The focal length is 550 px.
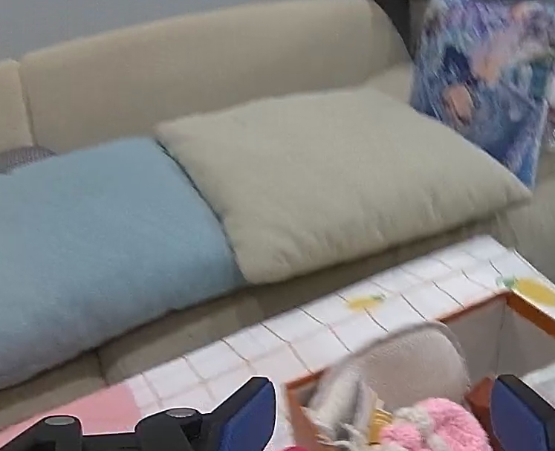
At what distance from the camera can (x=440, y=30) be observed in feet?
3.262

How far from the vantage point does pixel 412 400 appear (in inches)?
15.72

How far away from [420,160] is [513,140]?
24.3 cm

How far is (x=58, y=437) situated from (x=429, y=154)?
2.434ft

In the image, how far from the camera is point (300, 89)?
4.528ft

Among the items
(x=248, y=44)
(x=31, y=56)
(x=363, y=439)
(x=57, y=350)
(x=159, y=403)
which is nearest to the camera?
(x=363, y=439)

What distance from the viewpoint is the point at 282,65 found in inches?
53.10

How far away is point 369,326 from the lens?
59.5 cm

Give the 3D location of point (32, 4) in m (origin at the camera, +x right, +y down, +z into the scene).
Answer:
(-0.634, -0.547, 1.214)

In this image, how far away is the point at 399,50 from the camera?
1479 mm

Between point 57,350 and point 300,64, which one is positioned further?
point 300,64

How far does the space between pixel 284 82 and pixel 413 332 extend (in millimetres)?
1055

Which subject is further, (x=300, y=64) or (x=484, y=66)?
(x=300, y=64)

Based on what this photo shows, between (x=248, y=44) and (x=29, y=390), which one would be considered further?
(x=248, y=44)

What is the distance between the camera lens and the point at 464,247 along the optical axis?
2.419ft

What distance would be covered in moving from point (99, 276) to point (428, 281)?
39.1cm

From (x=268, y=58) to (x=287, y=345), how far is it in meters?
0.929

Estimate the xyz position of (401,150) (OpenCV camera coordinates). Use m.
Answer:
(0.176, -0.109, 0.778)

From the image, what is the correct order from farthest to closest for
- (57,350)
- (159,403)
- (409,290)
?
(409,290), (57,350), (159,403)

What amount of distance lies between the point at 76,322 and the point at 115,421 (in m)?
0.127

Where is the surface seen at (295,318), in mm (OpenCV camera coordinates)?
(19, 106, 627)

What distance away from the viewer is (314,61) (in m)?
1.384

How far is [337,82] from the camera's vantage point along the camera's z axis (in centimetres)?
141.8
